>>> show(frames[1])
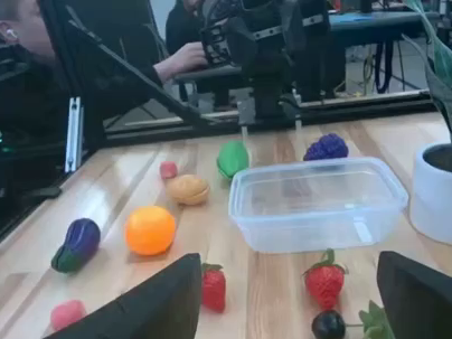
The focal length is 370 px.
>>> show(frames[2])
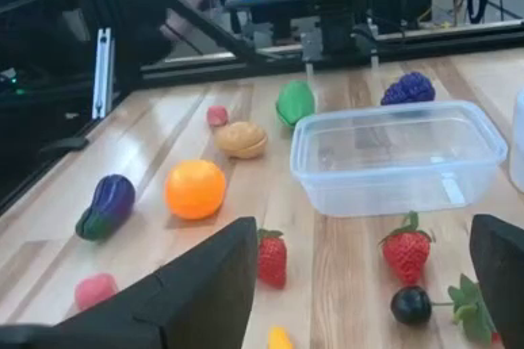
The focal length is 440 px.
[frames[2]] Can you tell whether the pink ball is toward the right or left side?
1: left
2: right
1

